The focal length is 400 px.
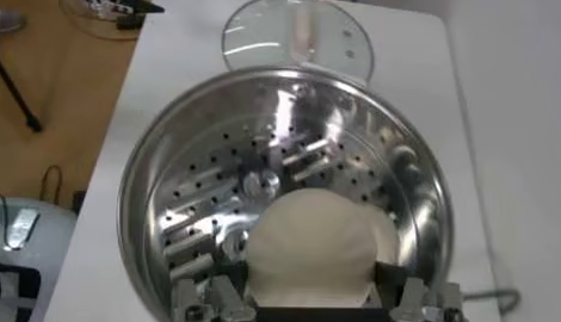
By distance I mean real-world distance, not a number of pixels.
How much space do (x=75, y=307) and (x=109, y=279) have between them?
4.8 cm

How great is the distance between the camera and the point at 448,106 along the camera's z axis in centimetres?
69.7

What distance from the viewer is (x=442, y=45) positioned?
2.546ft

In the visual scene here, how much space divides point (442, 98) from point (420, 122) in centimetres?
7.4

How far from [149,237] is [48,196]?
121.0 cm

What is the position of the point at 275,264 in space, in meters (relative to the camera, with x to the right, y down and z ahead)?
(-0.003, 0.061, 0.230)

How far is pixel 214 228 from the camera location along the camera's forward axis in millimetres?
399

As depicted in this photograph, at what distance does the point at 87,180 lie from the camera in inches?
55.81

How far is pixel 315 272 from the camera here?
228mm

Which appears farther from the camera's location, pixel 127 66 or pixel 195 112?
pixel 127 66

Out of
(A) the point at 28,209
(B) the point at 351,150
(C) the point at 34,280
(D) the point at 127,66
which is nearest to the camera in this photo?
(B) the point at 351,150

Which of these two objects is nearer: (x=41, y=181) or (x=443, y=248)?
(x=443, y=248)

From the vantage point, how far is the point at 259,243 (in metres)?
0.234

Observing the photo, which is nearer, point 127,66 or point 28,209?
point 28,209

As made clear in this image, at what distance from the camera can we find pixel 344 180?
442mm

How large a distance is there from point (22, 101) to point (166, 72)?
102.1cm

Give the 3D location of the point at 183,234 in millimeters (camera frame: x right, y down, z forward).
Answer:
(-96, 73, 391)

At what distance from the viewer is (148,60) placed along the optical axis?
69.8 cm

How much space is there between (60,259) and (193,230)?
799mm

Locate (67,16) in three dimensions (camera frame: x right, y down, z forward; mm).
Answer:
(-965, -654, 1846)

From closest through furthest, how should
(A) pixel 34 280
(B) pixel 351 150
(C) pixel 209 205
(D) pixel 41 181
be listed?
(C) pixel 209 205 < (B) pixel 351 150 < (A) pixel 34 280 < (D) pixel 41 181

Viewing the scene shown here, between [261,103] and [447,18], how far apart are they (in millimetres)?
569

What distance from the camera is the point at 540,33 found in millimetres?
527
